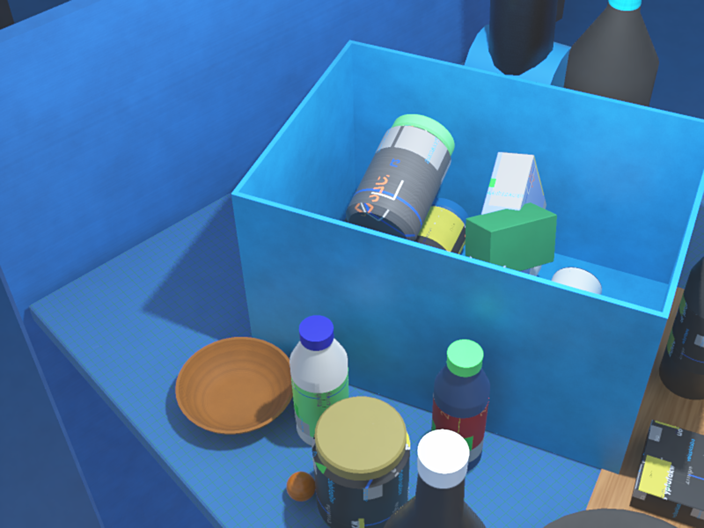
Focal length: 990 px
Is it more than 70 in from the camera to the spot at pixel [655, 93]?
Yes
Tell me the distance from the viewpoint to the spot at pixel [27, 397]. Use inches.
77.6
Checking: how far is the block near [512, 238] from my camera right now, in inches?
35.0
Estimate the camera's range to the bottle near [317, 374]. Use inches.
34.3
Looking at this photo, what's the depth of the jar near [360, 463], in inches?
31.8
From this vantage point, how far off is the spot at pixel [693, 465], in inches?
34.9
